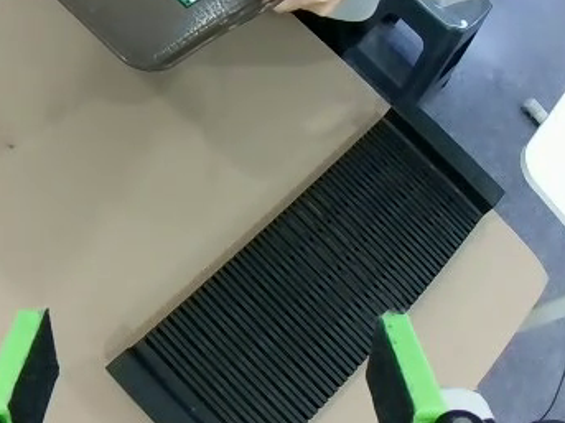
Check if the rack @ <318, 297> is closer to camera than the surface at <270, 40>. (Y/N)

Y

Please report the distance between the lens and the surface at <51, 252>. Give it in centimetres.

59.9 cm from the camera.

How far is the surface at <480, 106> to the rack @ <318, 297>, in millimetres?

I'd say 1497 mm.

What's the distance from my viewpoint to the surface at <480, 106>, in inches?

Roughly 75.7 in from the viewpoint.

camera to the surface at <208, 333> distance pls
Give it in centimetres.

Roughly 59.6 cm from the viewpoint.

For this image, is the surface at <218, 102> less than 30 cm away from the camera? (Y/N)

N

